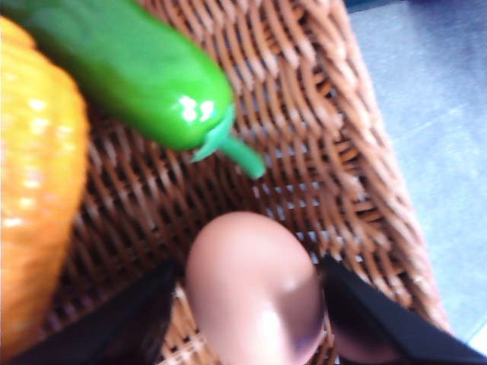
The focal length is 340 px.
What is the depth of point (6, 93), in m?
0.070
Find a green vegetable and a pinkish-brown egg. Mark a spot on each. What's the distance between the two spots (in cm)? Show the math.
Green vegetable: at (137, 68), depth ≈ 9.1 cm
Pinkish-brown egg: at (251, 293), depth ≈ 9.7 cm
Gap across the image ≈ 6.8 cm
Depth gap = 9.7 - 9.1 = 0.6 cm
Total distance = √(gap across the image² + depth gap²) = √(6.8² + 0.6²) = 6.8 cm
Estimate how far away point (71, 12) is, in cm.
8.8
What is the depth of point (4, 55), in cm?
7.0
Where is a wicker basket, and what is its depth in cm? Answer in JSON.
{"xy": [320, 115], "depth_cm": 10.8}
